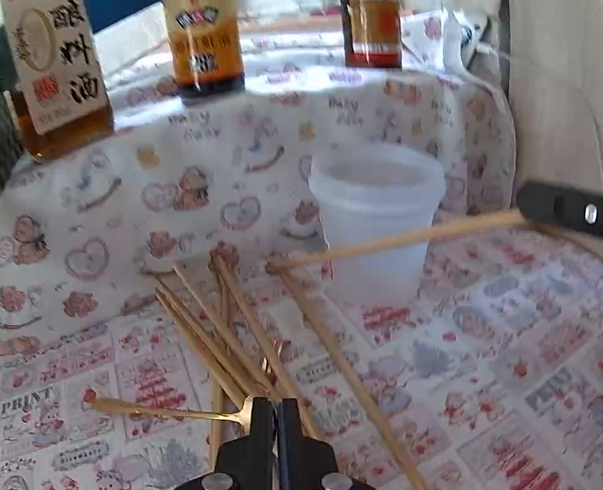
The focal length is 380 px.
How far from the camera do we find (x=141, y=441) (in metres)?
0.193

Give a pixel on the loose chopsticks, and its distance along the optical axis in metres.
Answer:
[233,331], 0.270 metres

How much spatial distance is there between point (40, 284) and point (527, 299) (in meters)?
0.401

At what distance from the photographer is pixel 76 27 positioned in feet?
0.651

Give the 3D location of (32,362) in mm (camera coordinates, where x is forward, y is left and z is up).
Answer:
(252, 232, -93)

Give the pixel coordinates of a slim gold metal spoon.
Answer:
(171, 411)

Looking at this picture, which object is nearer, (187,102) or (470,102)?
(187,102)

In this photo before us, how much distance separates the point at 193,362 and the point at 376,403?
130mm

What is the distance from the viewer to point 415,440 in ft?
0.615

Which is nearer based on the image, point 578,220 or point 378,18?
point 578,220

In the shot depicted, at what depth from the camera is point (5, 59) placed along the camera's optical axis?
19.2 cm

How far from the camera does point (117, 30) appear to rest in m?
0.263

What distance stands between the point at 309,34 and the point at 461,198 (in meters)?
0.268

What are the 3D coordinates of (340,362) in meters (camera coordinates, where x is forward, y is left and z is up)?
(0.240, -0.027, -0.077)

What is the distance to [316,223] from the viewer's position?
1.191 feet

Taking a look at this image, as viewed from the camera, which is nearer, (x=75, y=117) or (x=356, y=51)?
(x=75, y=117)

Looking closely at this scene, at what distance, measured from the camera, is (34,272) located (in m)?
0.233

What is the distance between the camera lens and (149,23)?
0.282m

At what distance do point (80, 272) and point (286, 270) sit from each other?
0.579 feet
